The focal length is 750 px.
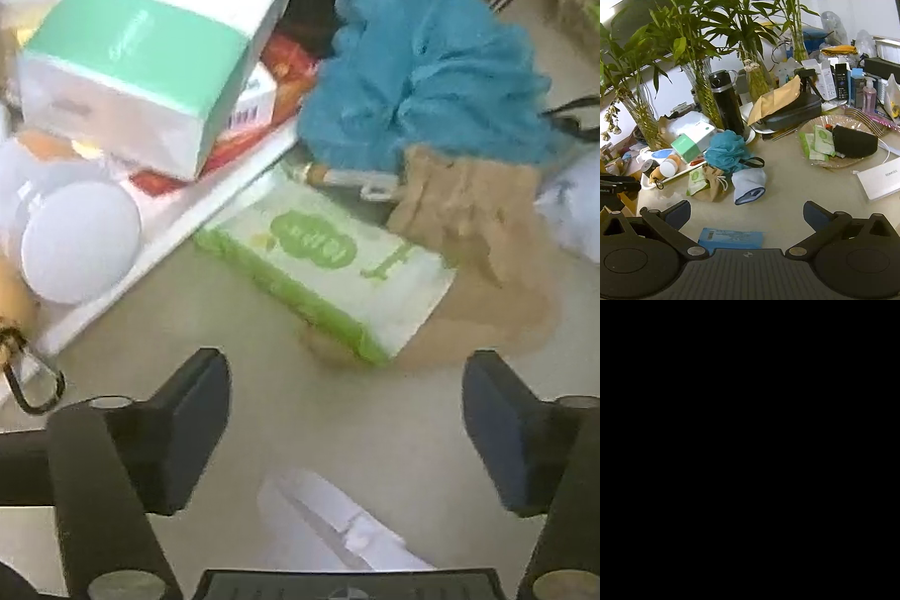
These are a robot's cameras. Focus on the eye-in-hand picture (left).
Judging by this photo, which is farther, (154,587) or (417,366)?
(417,366)

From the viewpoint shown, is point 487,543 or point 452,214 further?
point 452,214

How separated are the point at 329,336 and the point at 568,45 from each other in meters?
0.33

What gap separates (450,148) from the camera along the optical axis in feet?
1.05

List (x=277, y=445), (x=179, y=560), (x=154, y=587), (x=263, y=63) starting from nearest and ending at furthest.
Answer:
(x=154, y=587) < (x=179, y=560) < (x=277, y=445) < (x=263, y=63)

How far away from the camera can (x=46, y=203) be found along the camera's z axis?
26.2 centimetres

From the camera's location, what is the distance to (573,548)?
7.0 centimetres

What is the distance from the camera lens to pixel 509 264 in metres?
0.32

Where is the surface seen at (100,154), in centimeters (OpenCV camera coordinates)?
(-9.1, -6.4, 32.7)

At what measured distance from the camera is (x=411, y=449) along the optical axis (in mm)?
292

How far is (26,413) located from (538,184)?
0.773ft

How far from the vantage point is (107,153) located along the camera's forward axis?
324 mm

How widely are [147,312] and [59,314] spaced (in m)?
0.04

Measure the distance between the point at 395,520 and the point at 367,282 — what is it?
0.10m

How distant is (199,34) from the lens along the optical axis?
1.007 ft

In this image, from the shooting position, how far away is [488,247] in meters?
0.32

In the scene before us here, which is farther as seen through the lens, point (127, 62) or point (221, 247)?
point (221, 247)

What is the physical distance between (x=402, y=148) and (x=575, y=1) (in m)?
0.27

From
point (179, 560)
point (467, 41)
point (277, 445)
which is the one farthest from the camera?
point (467, 41)

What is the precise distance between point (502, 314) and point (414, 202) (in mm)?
61

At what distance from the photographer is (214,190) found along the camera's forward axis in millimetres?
342

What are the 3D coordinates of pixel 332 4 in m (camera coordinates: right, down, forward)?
(0.018, -0.172, 0.416)

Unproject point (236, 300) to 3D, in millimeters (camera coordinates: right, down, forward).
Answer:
(-27, 0, 323)
